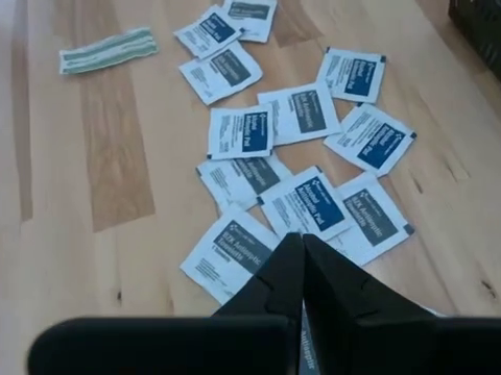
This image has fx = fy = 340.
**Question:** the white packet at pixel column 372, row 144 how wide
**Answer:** About 5 cm

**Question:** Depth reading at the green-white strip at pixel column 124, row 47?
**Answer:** About 30 cm

